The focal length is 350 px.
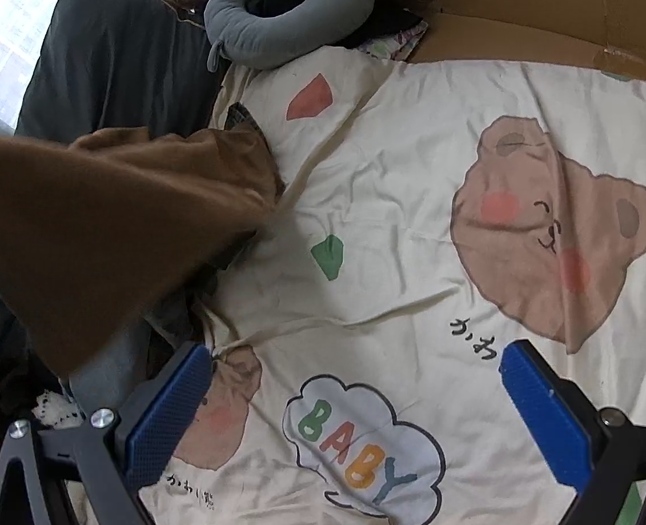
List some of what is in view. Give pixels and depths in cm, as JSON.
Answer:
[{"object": "bedsheet", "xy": [411, 195], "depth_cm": 34.5}]

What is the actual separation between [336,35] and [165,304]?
0.444 m

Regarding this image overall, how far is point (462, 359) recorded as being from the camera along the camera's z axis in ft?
0.855

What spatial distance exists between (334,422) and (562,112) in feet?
1.231

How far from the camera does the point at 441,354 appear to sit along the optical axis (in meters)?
0.273

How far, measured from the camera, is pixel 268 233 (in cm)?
45.6

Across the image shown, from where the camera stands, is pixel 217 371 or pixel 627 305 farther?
pixel 217 371

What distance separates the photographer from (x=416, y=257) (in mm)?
320

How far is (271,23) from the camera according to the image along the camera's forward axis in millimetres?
429

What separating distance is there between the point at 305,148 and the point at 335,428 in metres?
0.335

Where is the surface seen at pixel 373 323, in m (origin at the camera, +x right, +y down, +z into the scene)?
(0.046, 0.057, 0.322)

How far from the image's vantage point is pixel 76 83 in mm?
453

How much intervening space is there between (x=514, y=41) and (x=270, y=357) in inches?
19.93

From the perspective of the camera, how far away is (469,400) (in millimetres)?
244

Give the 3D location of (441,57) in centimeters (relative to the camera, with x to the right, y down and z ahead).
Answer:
(16.1, -28.7, 41.5)

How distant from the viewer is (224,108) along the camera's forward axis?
1.851 ft

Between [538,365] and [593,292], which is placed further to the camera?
[593,292]
